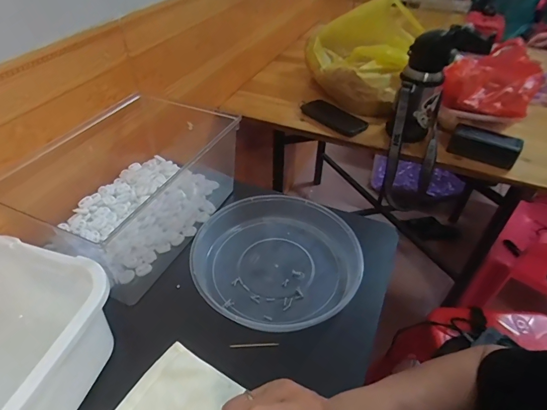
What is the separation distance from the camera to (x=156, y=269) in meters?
0.525

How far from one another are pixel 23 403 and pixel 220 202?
1.324ft

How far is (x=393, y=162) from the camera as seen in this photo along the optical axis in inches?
33.01

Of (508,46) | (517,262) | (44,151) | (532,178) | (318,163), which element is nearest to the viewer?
(44,151)

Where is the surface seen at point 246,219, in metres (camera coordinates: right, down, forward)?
(-0.045, 0.024, 0.598)

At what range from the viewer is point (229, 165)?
654mm

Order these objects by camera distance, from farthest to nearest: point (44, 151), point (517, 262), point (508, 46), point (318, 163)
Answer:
point (318, 163), point (517, 262), point (508, 46), point (44, 151)

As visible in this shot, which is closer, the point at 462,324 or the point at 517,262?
the point at 462,324

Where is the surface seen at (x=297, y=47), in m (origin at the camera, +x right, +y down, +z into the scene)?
(0.085, -0.562, 1.286)

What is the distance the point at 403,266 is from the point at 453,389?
1.187 m

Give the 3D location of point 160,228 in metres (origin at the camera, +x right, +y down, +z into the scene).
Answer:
(-0.177, 0.037, 0.566)

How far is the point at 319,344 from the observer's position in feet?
1.673

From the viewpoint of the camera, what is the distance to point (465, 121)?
80.2 centimetres

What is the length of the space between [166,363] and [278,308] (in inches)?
5.93

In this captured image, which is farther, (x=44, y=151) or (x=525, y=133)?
(x=525, y=133)

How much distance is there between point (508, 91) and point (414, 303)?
949 millimetres

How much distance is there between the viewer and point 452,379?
37.9cm

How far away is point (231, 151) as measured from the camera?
626mm

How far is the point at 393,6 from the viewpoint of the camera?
106.3 cm

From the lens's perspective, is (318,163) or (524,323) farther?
(318,163)

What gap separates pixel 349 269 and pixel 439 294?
110.6cm

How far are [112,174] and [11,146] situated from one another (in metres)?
0.201

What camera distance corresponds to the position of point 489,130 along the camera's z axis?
790mm
